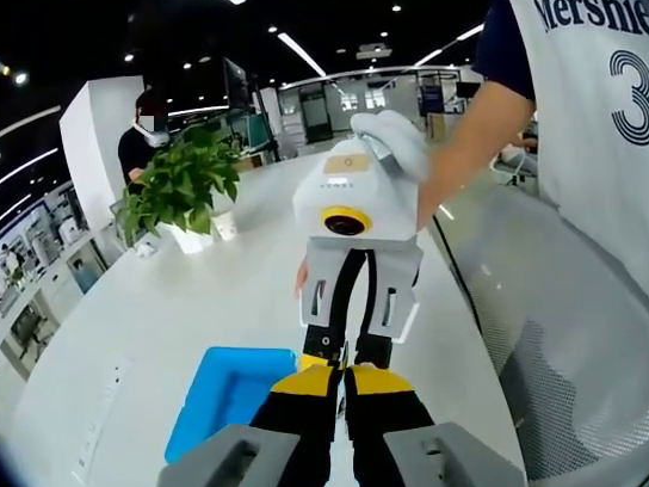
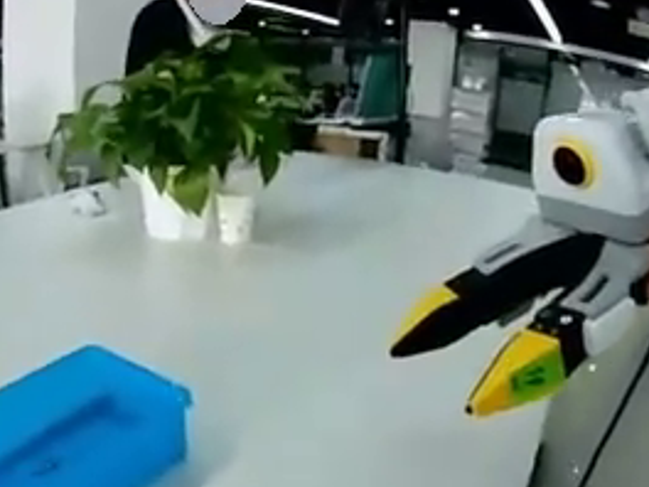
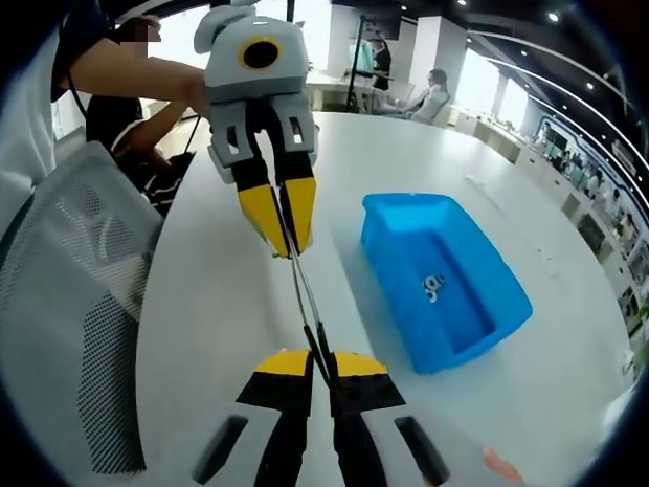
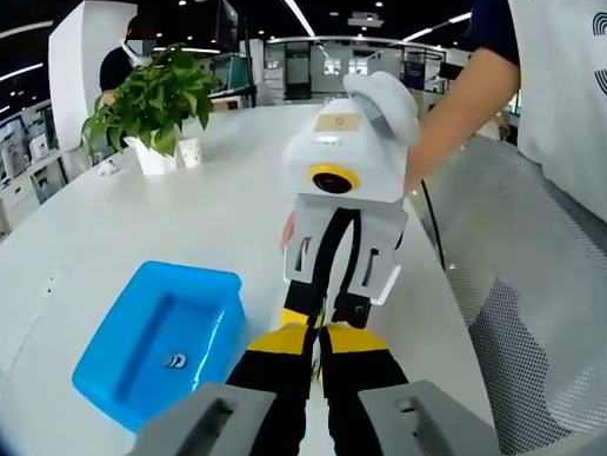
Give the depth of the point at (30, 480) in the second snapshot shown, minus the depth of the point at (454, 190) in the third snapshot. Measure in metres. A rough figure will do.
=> -0.07
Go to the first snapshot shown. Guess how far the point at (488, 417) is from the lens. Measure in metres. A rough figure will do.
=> 0.17
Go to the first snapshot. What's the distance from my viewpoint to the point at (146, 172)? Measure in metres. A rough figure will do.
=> 0.58
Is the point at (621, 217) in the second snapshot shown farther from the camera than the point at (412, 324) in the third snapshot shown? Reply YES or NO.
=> YES
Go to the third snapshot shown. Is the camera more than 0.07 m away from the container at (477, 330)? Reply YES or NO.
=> YES
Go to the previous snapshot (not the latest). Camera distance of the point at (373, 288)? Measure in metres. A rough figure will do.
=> 0.20
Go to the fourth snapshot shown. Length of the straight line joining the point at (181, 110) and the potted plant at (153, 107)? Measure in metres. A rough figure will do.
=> 0.08
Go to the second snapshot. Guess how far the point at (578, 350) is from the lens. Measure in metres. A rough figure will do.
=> 0.22
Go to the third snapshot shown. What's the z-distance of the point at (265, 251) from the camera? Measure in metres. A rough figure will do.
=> 0.22
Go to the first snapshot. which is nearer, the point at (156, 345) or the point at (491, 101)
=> point at (491, 101)
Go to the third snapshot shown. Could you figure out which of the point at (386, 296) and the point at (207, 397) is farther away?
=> point at (386, 296)
